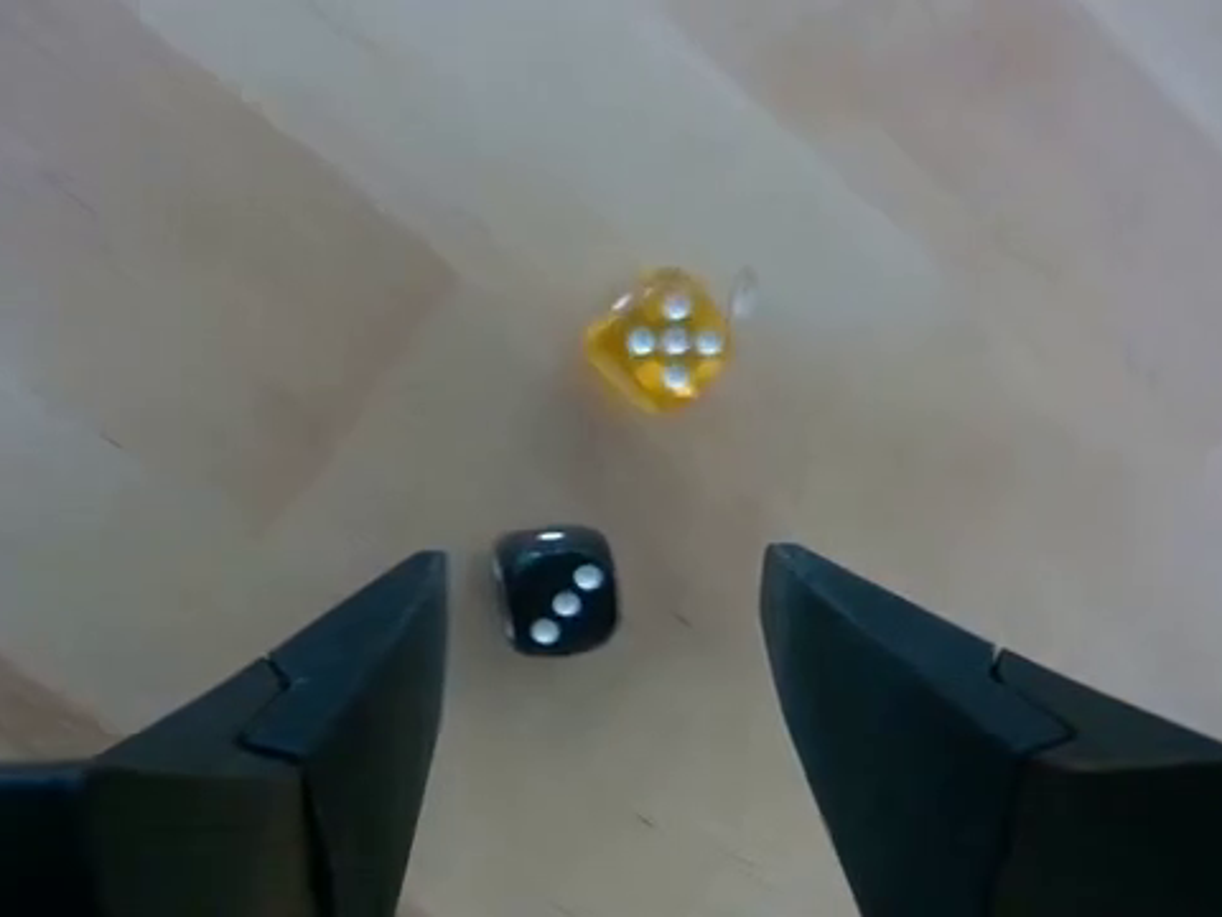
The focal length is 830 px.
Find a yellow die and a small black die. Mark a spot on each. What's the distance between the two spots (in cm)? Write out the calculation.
Yellow die: at (658, 342), depth ≈ 10.1 cm
Small black die: at (556, 564), depth ≈ 10.2 cm
Offset in the image plane ≈ 3.0 cm
Depth offset = 10.2 − 10.1 = 0.1 cm
Total distance = √(offset in the image plane² + depth offset²) = √(3.0² + 0.1²) = 3.0 cm
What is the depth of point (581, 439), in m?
0.114
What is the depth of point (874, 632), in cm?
8.0
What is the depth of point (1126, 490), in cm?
13.1
